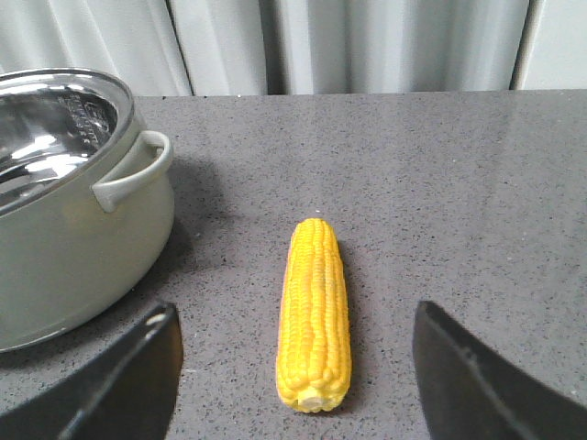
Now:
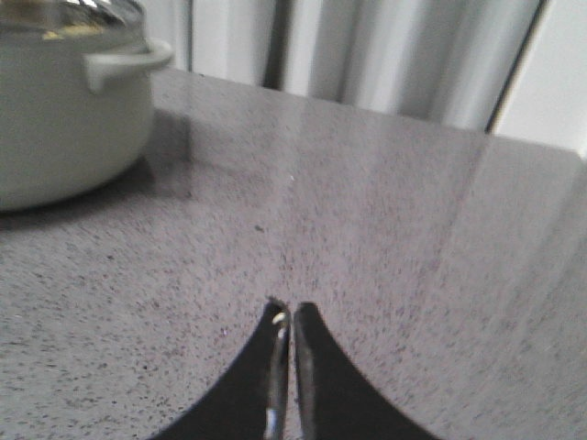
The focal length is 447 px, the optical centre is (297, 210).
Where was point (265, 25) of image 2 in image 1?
[255, 32]
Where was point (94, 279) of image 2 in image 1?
hidden
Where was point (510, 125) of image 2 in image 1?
[536, 74]
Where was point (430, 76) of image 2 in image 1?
[439, 41]
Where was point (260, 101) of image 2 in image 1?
[268, 115]
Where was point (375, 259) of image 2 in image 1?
[417, 297]
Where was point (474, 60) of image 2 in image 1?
[484, 16]
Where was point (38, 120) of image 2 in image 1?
[71, 257]
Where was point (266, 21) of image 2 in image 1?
[255, 28]
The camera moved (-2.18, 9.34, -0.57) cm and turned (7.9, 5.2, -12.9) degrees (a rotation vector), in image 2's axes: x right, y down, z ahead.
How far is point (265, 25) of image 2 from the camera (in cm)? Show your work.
Same point in image 1: (255, 32)
Lens distortion: small
Without the rotation = (255, 32) rotated by (-7.9, -5.2, 12.9) degrees = (250, 89)
Shift in y = 89 − 25 = 64 px
Pixels from centre = 89 − 210 = -121 px
Depth = (focal length × move down − pixels from centre × move ahead) ÷ shift = (447 × 9.34 − (-121) × (-0.57)) ÷ 64 = (4174.98 − 68.97) ÷ 64 = 4106.01 ÷ 64 = 64.2 cm
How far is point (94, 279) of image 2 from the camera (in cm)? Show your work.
Same point in image 1: hidden, so can't triangulate
Depth by eye ≈ 29.2 cm
